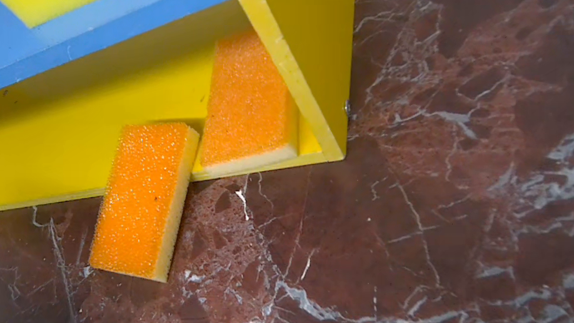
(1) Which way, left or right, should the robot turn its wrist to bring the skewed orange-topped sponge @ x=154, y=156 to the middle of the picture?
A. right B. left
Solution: B.
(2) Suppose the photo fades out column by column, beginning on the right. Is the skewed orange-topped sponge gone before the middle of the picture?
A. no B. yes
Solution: A.
